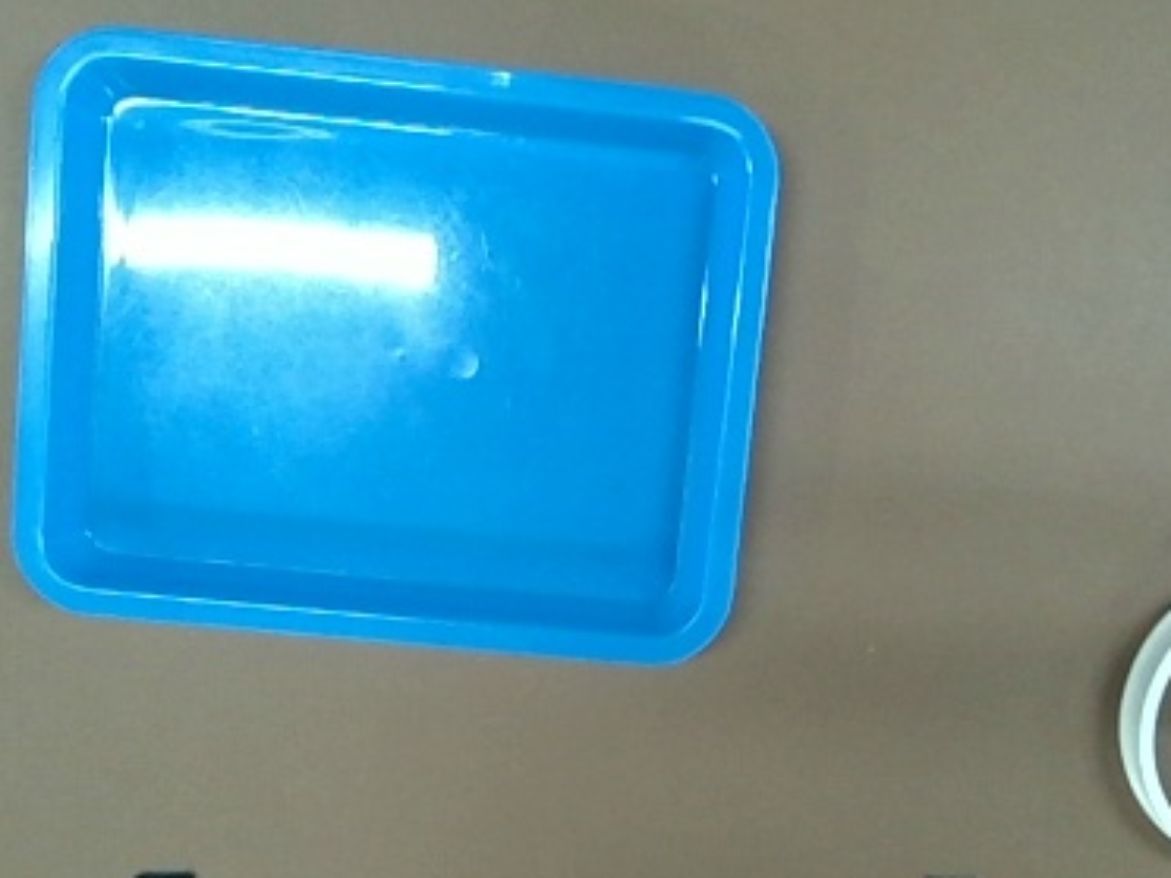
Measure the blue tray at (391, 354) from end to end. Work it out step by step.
Physical size ~ 33.1 cm
Edge pixels: (28, 314), (752, 381)
Apparent size = sqrt((752 - 28)**2 + (381 - 314)**2) = 727 px
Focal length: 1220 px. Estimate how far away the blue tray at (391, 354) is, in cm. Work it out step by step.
Depth = focal length * physical size / apparent size = 1220 * 33.1 / 727 = 55.5 cm
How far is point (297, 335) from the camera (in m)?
0.579
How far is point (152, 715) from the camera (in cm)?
59.6
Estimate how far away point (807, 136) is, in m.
0.583
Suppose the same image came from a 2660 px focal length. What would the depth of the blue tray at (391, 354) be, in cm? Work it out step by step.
Depth = focal length * physical size / apparent size = 2660 * 33.1 / 727 = 121.1 cm
